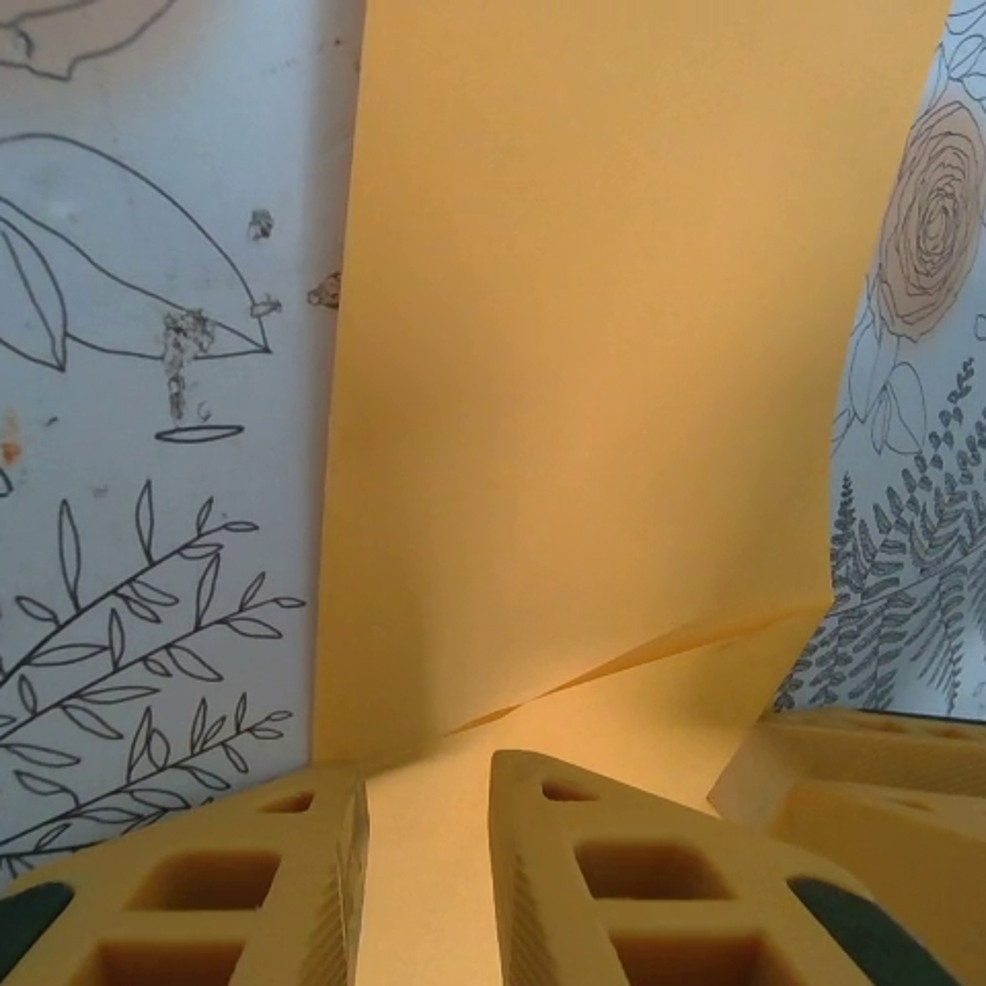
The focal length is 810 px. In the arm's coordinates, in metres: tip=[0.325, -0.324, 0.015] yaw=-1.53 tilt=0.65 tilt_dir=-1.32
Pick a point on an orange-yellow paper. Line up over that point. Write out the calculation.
Orange-yellow paper: at (617, 200)
Spot straight below the gripper: (404, 775)
Offset right in the picture ≈ 0.030 m
Offset up in the picture ≈ 0.065 m
Picture right, in the arm's axes = (cos(yaw), sin(yaw)) = (cos(-1.53), sin(-1.53)) = (0.041, -0.999)
Picture up, in the arm's axes = (-sin(yaw), cos(yaw)) = (0.999, 0.041)
Move = offset right × picture right + offset up × picture up = 0.030 × (0.041, -0.999) + 0.065 × (0.999, 0.041) = (0.066, -0.027) m
New position = tip + move = (0.325, -0.324) + (0.066, -0.027) = (0.391, -0.351) m
Distance to move = √(0.066² + (-0.027)²) = 0.071 m
Lined up already (within 0.02 m)? 0.071 ≥ 0.02, so no
